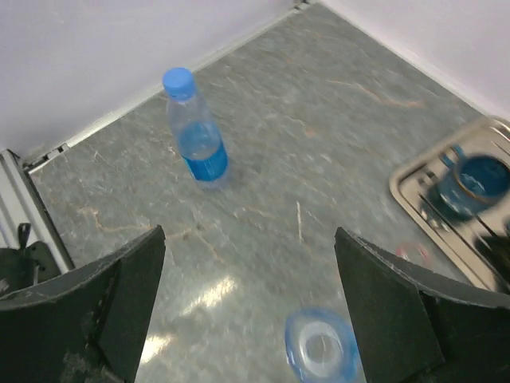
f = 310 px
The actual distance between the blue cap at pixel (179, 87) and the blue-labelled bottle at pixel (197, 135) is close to seven centimetres.
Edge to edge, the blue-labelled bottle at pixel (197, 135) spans five centimetres.
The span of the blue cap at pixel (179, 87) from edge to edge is three centimetres.
